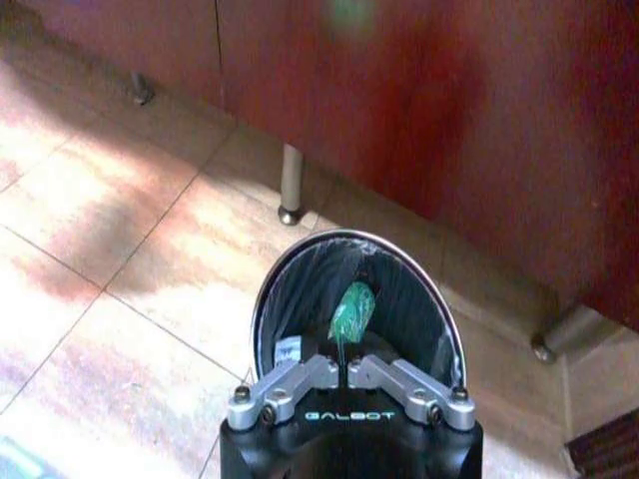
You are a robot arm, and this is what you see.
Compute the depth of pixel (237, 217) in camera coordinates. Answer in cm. 74
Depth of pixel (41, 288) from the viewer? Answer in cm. 60
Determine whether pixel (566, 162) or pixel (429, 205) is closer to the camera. pixel (566, 162)
